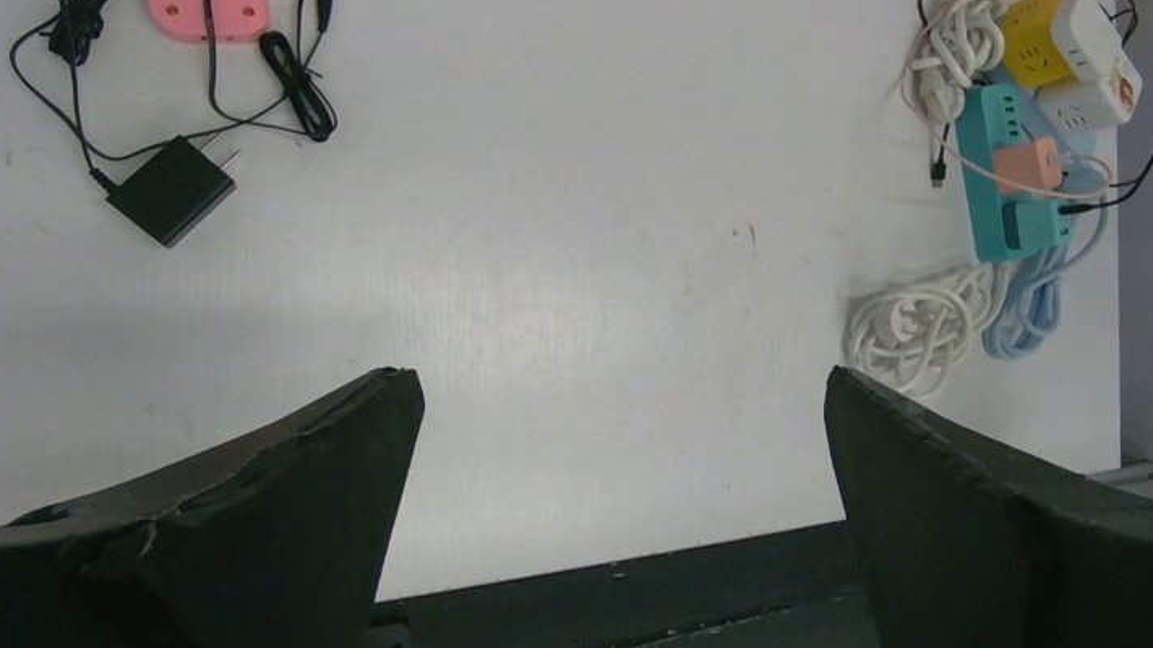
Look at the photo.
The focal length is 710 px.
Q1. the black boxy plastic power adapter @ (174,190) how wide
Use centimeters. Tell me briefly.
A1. The real width of the black boxy plastic power adapter @ (174,190) is roughly 4.7 centimeters.

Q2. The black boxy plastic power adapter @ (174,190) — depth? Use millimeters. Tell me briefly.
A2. The black boxy plastic power adapter @ (174,190) lies at roughly 352 millimeters from the camera.

